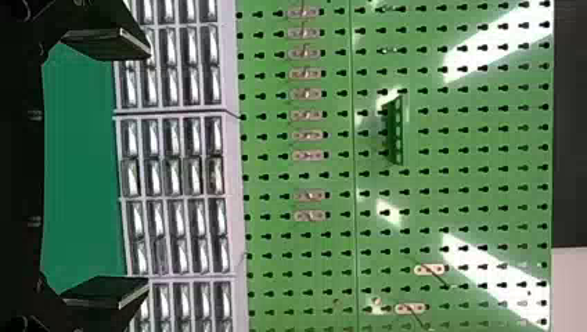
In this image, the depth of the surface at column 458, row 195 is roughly 74.3 centimeters.
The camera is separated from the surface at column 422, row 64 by 72.8 centimeters.
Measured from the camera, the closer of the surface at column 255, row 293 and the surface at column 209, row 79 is the surface at column 209, row 79.
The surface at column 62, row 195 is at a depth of 46.8 centimeters.
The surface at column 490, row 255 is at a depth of 75.1 centimeters.
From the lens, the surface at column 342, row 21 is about 72.6 centimeters away.
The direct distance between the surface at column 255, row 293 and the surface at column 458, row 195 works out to 57.1 centimeters.
